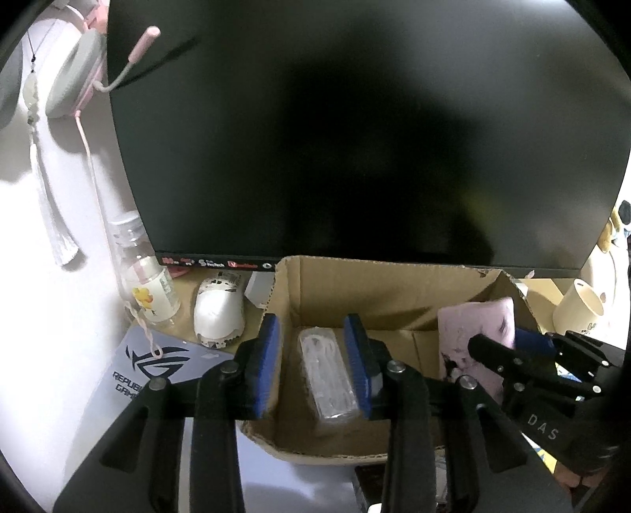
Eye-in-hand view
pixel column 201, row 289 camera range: 275 mm.
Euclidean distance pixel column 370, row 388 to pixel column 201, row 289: 254 mm.
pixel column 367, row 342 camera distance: 94 mm.
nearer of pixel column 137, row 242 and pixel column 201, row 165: Pixel column 201, row 165.
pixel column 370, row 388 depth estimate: 72 mm.
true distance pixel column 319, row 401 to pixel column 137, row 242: 225 mm.
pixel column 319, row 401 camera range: 150 mm.
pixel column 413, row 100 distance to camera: 122 mm.
